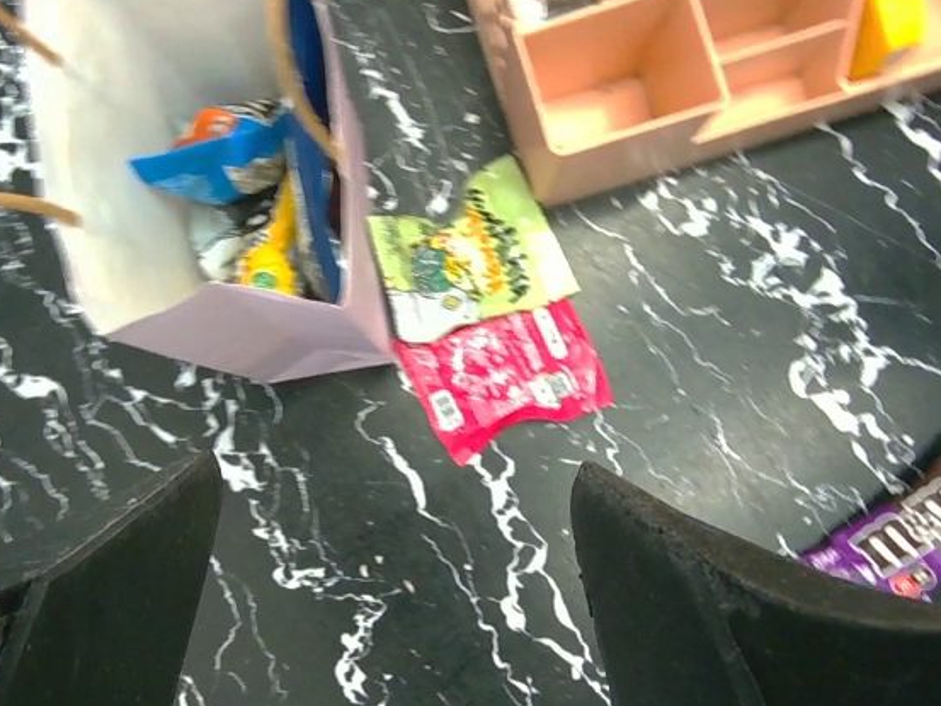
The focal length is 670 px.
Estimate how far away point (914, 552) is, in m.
0.348
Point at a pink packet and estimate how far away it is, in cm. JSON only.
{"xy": [516, 368], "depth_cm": 38.6}
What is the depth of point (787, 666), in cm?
6.6
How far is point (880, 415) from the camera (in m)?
0.376
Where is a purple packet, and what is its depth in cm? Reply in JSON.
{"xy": [897, 548], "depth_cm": 35.2}
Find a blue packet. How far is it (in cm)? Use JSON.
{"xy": [232, 165], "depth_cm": 28.2}
